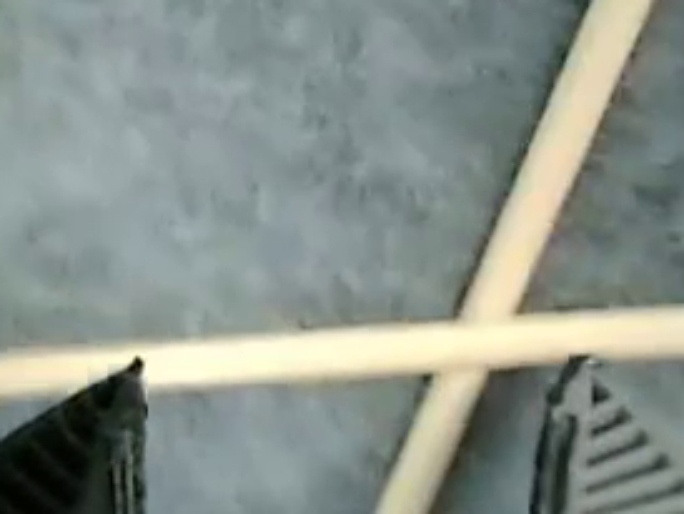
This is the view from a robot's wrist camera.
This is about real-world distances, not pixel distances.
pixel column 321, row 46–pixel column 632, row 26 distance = 3.1 cm.
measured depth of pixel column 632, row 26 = 11.4 cm.
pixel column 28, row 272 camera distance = 13.2 cm.
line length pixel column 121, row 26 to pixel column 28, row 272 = 3.2 cm.
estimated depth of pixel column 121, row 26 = 12.0 cm.
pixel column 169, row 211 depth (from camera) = 12.8 cm.
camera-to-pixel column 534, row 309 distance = 12.9 cm.
